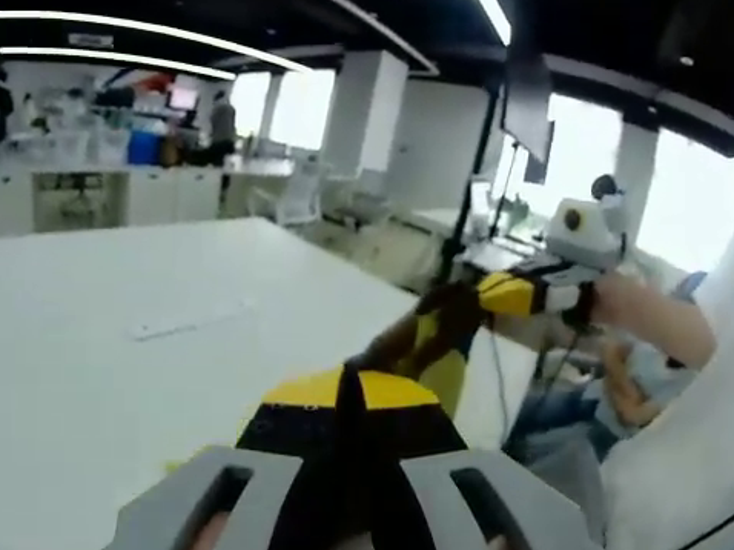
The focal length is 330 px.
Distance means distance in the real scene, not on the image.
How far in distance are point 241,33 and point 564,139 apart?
5.239 metres

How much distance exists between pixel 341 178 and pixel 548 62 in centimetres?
295.6

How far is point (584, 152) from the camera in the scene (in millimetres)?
3537

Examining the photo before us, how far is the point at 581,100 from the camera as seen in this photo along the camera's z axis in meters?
3.357

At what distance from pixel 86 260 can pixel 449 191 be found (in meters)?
4.907

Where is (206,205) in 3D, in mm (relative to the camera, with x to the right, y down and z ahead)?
(-1294, -538, 2357)

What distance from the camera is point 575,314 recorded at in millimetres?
305

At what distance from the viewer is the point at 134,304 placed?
1.831ft

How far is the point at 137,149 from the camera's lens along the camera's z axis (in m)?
1.839

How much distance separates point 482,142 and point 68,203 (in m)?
4.180

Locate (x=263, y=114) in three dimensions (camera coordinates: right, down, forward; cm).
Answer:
(-224.3, -344.3, 618.7)

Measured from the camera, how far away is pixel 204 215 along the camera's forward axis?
238.8cm

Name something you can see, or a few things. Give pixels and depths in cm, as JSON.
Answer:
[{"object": "table", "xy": [189, 323], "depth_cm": 57.5}]

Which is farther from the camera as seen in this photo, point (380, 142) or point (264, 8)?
point (380, 142)

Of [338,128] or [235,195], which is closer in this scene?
[235,195]

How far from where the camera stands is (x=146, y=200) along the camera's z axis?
192.7 cm

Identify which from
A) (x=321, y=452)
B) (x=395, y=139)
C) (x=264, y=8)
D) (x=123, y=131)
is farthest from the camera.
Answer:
(x=395, y=139)

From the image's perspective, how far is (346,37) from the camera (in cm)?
382.6
